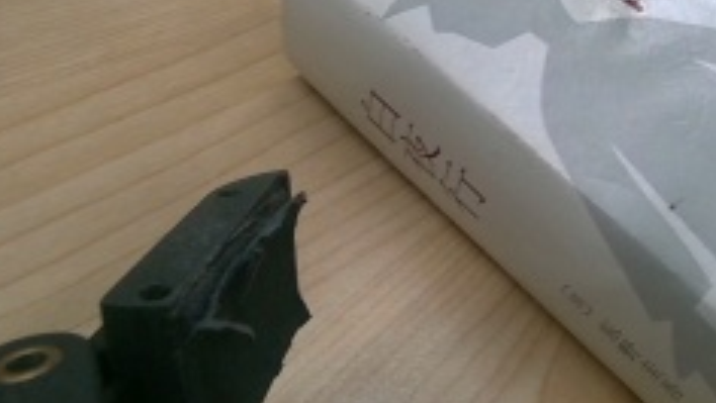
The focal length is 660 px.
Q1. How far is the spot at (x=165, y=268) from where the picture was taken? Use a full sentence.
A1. The camera depth at the spot at (x=165, y=268) is 3.0 inches.

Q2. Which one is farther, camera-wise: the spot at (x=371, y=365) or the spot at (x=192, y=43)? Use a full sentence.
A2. Between the spot at (x=192, y=43) and the spot at (x=371, y=365), the one that lies farther from the camera is the spot at (x=192, y=43).

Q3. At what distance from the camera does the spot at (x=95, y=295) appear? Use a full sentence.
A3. In this image, the depth of the spot at (x=95, y=295) is roughly 5.6 inches.

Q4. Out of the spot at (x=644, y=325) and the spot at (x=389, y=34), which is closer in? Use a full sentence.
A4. Of the spot at (x=644, y=325) and the spot at (x=389, y=34), the one in front from the camera's view is the spot at (x=644, y=325).

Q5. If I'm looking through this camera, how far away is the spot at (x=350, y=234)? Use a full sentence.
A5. From the look of it, the spot at (x=350, y=234) is 6.1 inches from the camera.

